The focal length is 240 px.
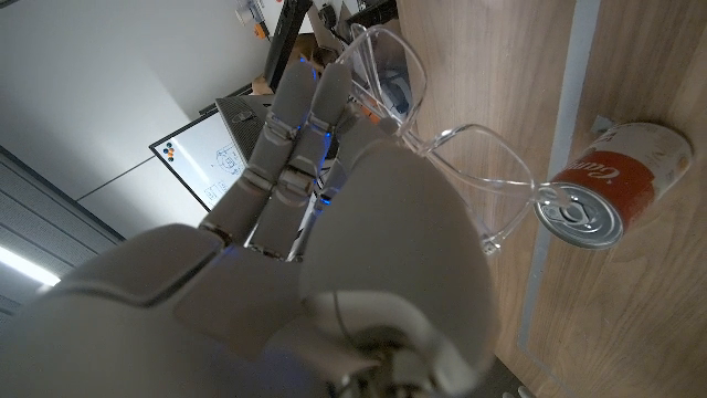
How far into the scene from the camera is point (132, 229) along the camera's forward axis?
195.8cm

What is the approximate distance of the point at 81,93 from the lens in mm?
1522

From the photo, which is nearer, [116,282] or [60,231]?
[116,282]

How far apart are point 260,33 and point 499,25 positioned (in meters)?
1.890

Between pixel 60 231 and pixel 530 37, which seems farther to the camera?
pixel 60 231

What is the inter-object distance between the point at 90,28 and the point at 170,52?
38.1cm

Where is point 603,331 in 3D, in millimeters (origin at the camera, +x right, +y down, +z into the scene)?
(409, 187, 394)

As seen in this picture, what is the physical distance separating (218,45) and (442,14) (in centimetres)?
192.5

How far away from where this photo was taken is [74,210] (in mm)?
1689

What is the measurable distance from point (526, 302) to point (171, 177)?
7.614ft

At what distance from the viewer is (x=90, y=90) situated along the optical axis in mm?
1533

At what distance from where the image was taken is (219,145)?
5.743 ft

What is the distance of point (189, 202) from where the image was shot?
6.856ft

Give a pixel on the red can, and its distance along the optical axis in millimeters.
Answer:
(602, 189), 194 millimeters

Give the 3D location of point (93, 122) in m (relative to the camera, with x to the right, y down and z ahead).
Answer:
(-1.669, -0.500, 1.600)

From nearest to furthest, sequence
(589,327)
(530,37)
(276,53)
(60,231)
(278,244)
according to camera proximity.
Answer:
(278,244) → (530,37) → (589,327) → (276,53) → (60,231)

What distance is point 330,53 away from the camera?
1006 mm

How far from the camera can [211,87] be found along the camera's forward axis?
5.972ft
